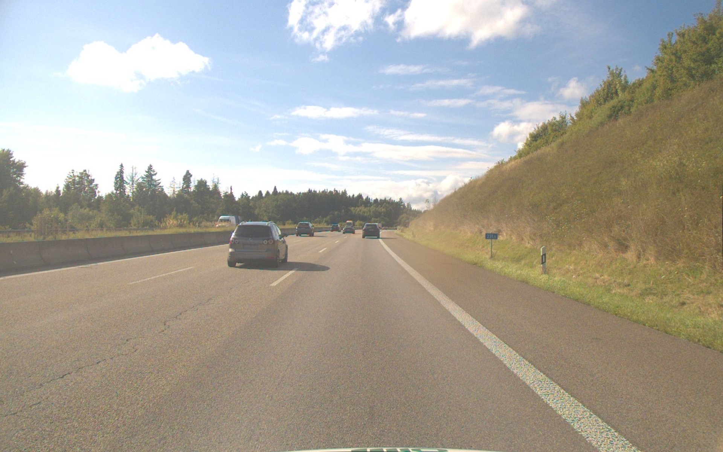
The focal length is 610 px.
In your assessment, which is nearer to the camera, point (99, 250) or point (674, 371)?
point (674, 371)

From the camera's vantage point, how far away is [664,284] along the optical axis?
1545 centimetres

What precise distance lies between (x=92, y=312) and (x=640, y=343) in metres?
8.64

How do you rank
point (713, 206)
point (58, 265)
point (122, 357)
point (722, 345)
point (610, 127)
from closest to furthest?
point (122, 357)
point (722, 345)
point (713, 206)
point (58, 265)
point (610, 127)

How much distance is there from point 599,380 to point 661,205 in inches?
607

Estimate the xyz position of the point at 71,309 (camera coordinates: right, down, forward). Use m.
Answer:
(-5.13, 1.45, 10.55)

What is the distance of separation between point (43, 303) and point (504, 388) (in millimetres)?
9111

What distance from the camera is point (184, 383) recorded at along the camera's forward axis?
588cm

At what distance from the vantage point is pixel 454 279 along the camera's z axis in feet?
56.0

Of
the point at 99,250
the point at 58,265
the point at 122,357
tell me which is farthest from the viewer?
the point at 99,250

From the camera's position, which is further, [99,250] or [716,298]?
[99,250]

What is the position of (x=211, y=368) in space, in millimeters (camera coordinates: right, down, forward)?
(-1659, 1483, 6467)

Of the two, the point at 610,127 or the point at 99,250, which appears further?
the point at 610,127

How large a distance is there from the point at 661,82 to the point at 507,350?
45474mm

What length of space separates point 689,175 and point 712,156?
214 cm

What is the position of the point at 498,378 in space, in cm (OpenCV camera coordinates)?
(130, 149, 607)

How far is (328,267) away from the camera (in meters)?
21.7

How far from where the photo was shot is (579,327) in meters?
9.26

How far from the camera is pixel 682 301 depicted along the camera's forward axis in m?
13.6

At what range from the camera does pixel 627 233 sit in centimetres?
2019

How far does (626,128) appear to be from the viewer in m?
41.7

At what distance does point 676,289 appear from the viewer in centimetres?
1484

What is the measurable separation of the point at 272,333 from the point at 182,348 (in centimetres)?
150
